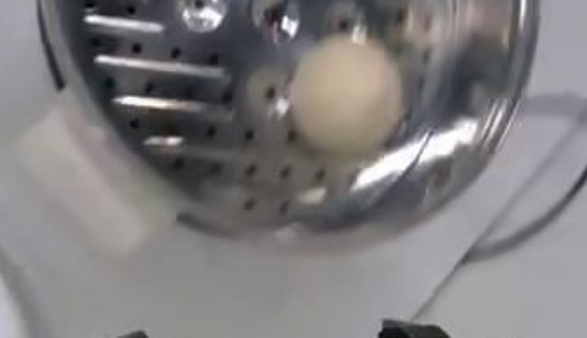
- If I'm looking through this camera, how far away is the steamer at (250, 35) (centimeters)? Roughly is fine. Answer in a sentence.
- The camera is separated from the steamer at (250, 35) by 38 centimeters.
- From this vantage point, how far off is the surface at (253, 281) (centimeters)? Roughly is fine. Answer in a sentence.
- By my estimate, the surface at (253, 281) is 53 centimeters from the camera.
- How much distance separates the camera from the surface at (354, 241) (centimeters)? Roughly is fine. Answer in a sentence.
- The surface at (354, 241) lies at roughly 34 centimeters from the camera.
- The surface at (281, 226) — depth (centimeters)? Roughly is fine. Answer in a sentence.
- In camera coordinates, the surface at (281, 226) has a depth of 35 centimeters.
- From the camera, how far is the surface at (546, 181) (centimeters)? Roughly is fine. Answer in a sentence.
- The surface at (546, 181) has a depth from the camera of 65 centimeters.
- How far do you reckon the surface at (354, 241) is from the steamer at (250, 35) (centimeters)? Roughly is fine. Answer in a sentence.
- A string stretched from the surface at (354, 241) to the steamer at (250, 35) would measure 15 centimeters.
